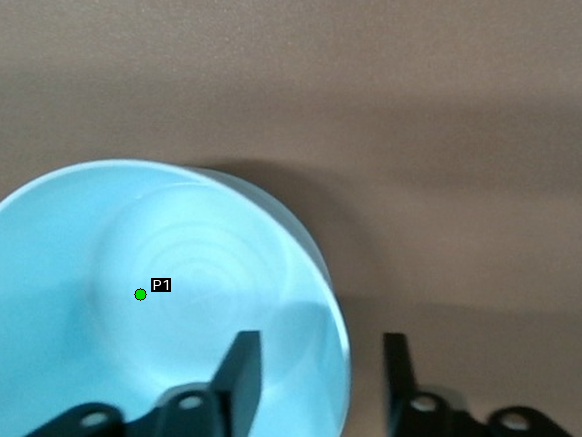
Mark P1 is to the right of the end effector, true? no
